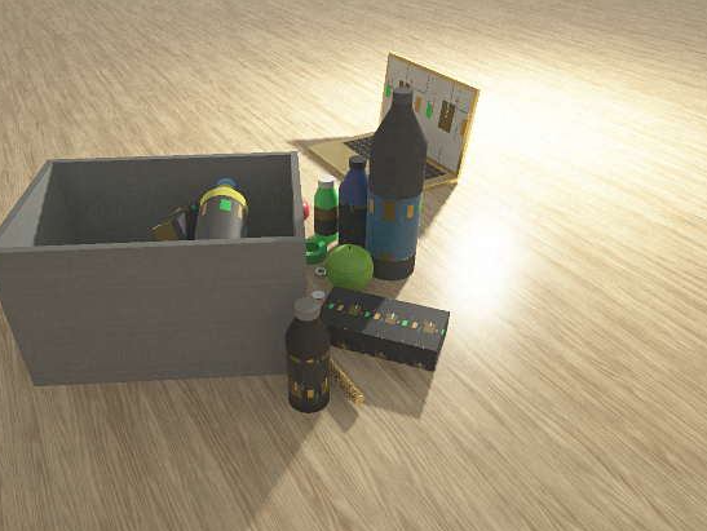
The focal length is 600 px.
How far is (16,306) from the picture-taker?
71.3 cm

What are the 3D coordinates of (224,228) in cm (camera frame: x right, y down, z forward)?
(-16.7, -4.8, 75.7)

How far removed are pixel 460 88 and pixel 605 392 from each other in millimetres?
707

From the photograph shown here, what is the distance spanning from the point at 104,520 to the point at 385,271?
0.570 m

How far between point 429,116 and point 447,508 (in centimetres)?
92.7

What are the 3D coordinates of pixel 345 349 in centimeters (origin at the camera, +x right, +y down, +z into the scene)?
(-1.2, 12.4, 87.3)

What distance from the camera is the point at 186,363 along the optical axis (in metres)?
0.797

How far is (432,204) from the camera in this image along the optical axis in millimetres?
1248

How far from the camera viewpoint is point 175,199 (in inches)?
36.55

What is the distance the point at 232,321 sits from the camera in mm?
764

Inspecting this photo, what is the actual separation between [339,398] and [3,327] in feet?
1.770

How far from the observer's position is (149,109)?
167.9 cm

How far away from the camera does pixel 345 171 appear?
1.343m

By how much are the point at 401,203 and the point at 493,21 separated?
1.965 metres

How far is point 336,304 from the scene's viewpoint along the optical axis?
89.9cm

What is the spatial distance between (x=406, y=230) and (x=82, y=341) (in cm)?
51.4

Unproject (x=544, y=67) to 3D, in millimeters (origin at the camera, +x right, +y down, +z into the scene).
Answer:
(632, -656, 2048)

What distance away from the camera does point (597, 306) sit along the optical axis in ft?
3.214
